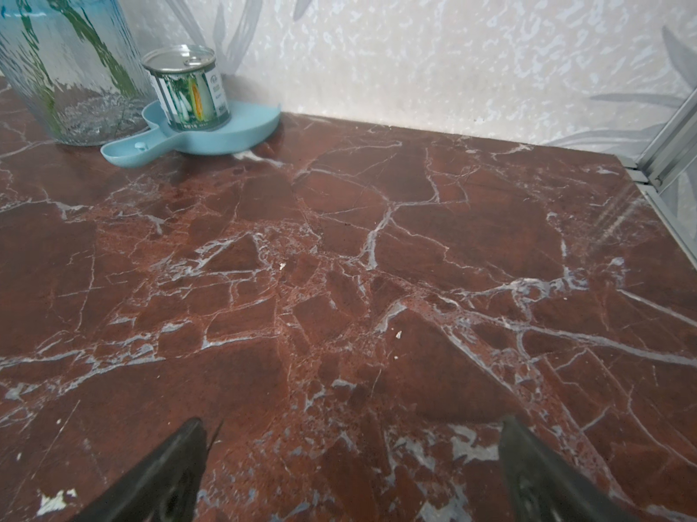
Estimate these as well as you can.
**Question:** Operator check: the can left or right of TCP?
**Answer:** Left!

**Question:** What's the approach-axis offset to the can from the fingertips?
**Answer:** That'd be 29.2 cm.

